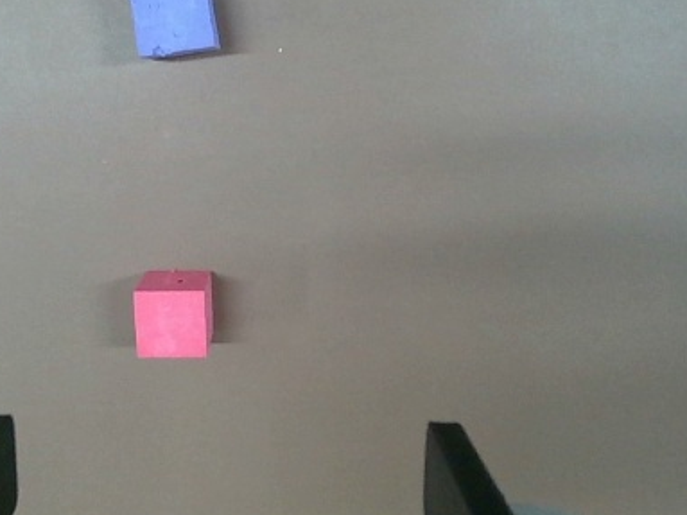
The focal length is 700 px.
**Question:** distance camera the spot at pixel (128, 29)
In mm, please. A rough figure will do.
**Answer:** Approx. 565 millimetres.

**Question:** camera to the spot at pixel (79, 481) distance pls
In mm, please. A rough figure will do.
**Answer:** Approx. 669 millimetres.

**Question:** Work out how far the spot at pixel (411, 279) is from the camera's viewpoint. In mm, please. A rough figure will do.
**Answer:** Approx. 649 millimetres.

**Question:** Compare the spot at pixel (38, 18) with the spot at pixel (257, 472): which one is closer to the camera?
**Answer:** The spot at pixel (38, 18).

